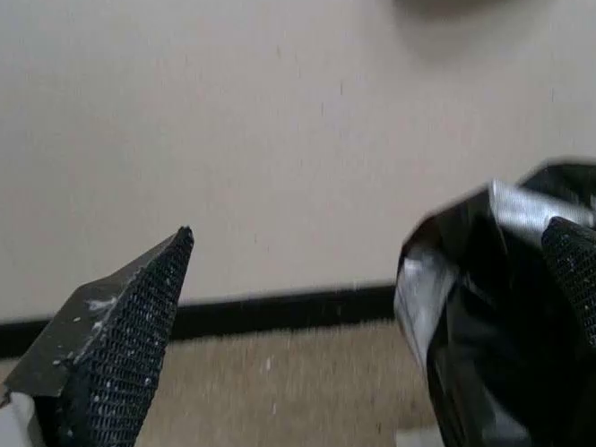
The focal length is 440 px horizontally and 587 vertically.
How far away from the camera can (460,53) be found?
0.53m

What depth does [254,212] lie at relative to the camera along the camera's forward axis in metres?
0.61

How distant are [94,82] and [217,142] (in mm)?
149

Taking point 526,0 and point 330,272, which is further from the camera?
point 330,272

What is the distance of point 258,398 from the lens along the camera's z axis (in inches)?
24.05

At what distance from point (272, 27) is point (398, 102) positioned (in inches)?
6.81

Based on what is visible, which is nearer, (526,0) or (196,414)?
(526,0)

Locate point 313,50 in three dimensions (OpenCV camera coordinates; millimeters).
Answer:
(19, -156, 521)

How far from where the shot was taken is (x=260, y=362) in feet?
2.13

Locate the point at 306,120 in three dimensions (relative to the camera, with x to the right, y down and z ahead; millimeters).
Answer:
(12, -99, 559)

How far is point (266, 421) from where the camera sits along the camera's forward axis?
586mm

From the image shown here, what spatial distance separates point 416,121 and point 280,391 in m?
0.33

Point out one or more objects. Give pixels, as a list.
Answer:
- bag (477, 340)

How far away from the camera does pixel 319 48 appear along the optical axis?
20.49 inches

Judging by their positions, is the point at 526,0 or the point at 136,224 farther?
the point at 136,224

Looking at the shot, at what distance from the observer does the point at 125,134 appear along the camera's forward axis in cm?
55.8

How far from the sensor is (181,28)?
506 millimetres

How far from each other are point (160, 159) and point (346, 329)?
0.33 meters
